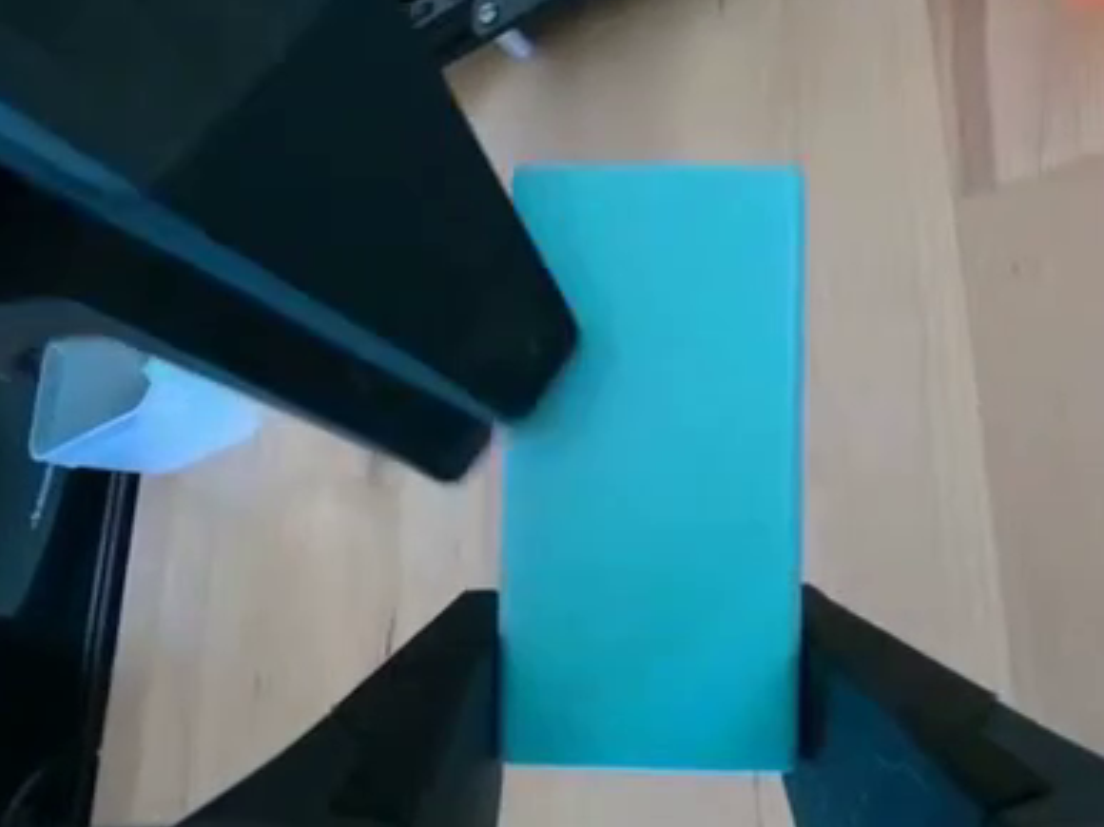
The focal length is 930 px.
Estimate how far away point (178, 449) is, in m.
0.498
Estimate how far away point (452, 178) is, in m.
0.087
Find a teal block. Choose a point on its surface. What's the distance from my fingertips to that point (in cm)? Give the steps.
Where the fingertips would meet: pixel (641, 636), depth: about 10.9 cm
Teal block: pixel (651, 463), depth: about 9.5 cm
Forward = object depth - fingertip depth = 9.5 - 10.9 = -1.4 cm
Right of the fingertips: about 0.0 cm
Down from the fingertips: about -2.0 cm
Total distance = sqrt(forward^2 + right^2 + down^2) = sqrt((-1.4)^2 + 0.0^2 + (-2.0)^2) = 2.4 cm
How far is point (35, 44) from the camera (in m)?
0.072
